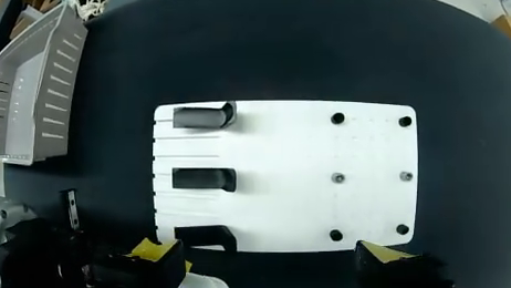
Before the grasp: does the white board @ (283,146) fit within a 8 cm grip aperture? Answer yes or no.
No
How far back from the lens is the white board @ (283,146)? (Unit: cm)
Around 23.5 cm
